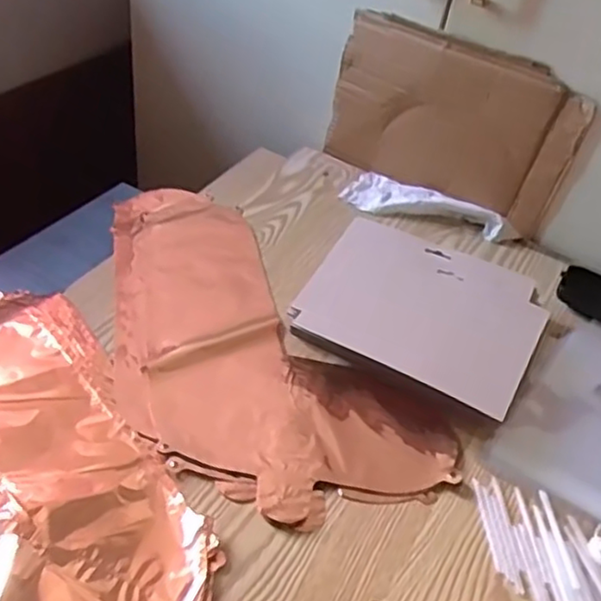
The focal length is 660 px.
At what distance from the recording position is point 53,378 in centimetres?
56.2

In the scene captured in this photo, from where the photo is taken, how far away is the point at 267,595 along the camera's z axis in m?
0.447

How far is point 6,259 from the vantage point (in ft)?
2.313

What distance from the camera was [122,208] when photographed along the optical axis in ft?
2.595

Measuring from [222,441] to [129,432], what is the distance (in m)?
0.078

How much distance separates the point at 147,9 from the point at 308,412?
753mm

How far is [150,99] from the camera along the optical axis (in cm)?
113.0

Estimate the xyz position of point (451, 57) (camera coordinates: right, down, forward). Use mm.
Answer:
(160, -261, 770)

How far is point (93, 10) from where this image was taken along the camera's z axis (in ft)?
4.660

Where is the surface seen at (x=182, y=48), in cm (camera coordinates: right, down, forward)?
(-19.4, -40.5, 109.3)

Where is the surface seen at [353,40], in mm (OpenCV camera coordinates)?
(58, -305, 826)

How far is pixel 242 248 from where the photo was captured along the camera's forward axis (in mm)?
743

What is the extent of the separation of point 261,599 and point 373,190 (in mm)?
549

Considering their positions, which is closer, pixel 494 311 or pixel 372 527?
pixel 372 527

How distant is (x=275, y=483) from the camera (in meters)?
0.513

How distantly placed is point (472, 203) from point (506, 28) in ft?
0.642

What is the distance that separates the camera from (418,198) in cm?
83.3

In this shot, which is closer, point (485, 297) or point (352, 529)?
point (352, 529)

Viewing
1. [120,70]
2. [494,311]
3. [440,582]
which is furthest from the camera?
[120,70]

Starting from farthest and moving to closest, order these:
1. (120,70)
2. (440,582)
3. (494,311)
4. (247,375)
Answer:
1. (120,70)
2. (494,311)
3. (247,375)
4. (440,582)

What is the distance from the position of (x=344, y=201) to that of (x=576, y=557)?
1.582ft

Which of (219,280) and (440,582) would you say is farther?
(219,280)

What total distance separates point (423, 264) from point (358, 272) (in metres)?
0.071
